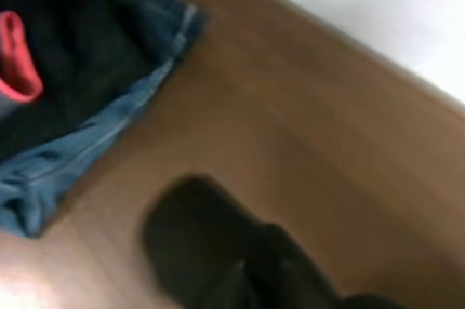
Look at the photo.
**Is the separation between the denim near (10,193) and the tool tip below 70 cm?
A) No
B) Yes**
B

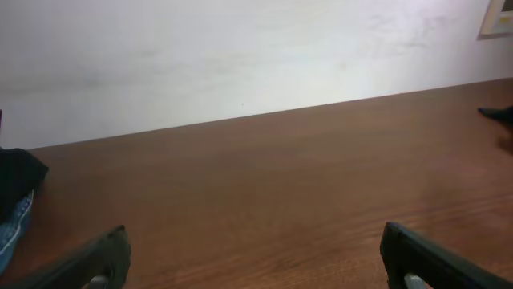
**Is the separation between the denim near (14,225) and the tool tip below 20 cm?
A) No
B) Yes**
A

